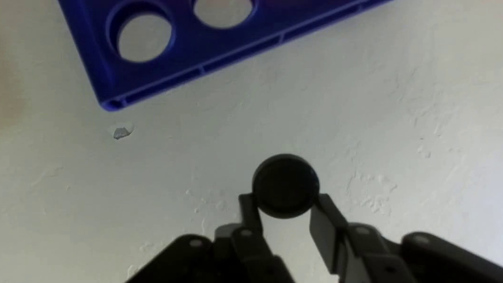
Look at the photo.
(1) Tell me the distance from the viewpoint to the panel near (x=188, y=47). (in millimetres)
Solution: 137 millimetres.
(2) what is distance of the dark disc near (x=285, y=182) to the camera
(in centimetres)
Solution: 16.7 centimetres.
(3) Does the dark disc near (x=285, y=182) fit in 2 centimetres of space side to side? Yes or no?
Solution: No.
